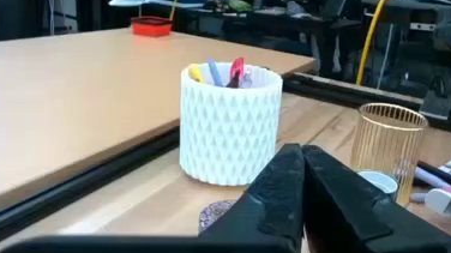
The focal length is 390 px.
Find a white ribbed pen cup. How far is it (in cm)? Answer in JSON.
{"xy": [229, 116], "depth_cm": 42.2}
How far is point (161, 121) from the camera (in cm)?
62.6
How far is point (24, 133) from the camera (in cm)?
55.1
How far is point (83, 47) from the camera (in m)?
1.080
